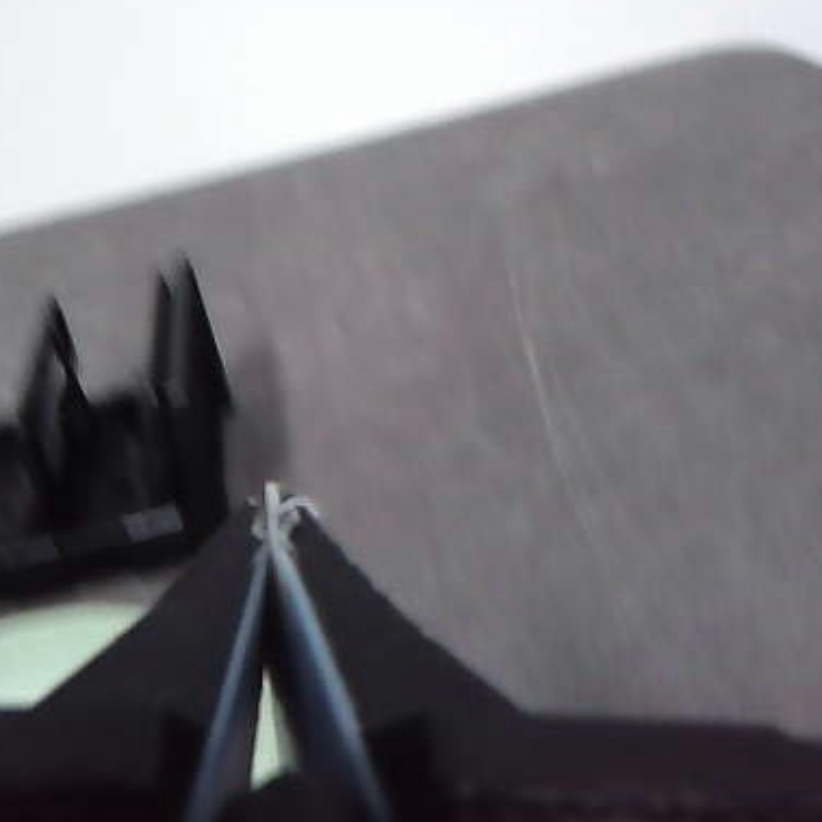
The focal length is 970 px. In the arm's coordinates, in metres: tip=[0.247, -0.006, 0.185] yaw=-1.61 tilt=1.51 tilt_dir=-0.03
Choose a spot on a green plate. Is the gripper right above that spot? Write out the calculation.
Green plate: at (33, 653)
Where the gripper would land: below the picture
Offset right in the picture ≈ -0.126 m
Offset up in the picture ≈ 0.171 m
Picture right, in the arm's axes = (cos(yaw), sin(yaw)) = (cos(-1.61), sin(-1.61)) = (-0.039, -0.999)
Picture up, in the arm's axes = (-sin(yaw), cos(yaw)) = (0.999, -0.039)
Move = offset right × picture right + offset up × picture up = -0.126 × (-0.039, -0.999) + 0.171 × (0.999, -0.039) = (0.176, 0.119) m
New position = tip + move = (0.247, -0.006) + (0.176, 0.119) = (0.423, 0.113) m
Distance to move = √(0.176² + 0.119²) = 0.212 m
Lined up (within 0.02 m)? 0.212 ≥ 0.02, so no
